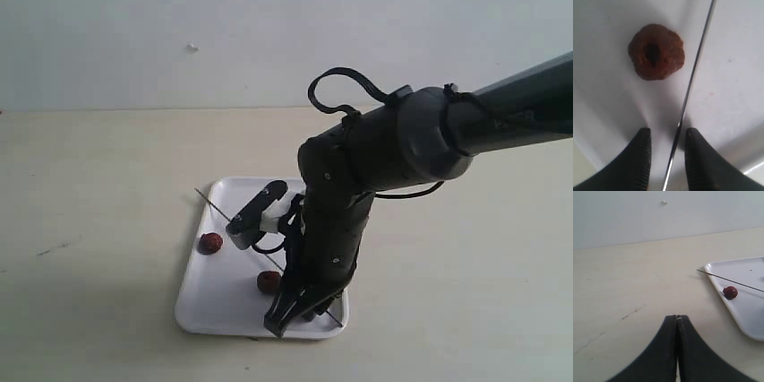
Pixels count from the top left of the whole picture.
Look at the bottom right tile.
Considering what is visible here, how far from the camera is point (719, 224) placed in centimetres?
70.3

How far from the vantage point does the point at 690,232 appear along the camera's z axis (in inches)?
27.44

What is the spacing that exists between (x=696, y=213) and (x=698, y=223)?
35 millimetres

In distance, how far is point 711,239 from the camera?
668mm

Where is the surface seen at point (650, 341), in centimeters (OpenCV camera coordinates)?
(-3.1, 9.2, 33.8)

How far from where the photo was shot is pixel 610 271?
0.532 metres

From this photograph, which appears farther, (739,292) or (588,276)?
(588,276)

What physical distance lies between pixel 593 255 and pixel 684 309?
0.376 meters

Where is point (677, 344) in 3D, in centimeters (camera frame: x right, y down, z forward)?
(0.5, 2.9, 10.0)

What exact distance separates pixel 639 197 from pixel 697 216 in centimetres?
20.3

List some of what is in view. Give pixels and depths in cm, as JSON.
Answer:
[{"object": "tray", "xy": [754, 326], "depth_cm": 34.7}, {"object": "skewer", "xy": [739, 283], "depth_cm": 45.1}]

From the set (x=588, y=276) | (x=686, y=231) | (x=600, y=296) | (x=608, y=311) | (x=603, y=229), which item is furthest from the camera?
(x=686, y=231)

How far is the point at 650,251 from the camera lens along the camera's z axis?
24.45 inches

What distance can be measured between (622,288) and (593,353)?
0.174 metres

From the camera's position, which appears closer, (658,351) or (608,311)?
(658,351)

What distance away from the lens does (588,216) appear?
596 millimetres

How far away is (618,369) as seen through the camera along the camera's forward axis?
30.1cm

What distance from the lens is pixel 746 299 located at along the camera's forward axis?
0.405 meters
